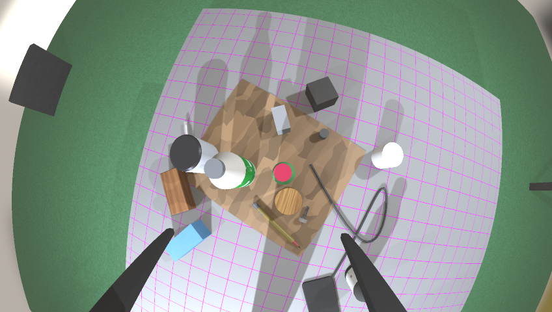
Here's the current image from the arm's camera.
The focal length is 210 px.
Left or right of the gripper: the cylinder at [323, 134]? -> Right
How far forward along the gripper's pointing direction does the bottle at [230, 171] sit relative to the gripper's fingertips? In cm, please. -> 20.5 cm
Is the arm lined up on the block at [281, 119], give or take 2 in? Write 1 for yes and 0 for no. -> 1
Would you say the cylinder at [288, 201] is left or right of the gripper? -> Right
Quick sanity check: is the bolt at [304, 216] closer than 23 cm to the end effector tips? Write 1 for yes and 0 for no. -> 0
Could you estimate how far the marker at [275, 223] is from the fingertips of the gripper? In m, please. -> 0.350 m
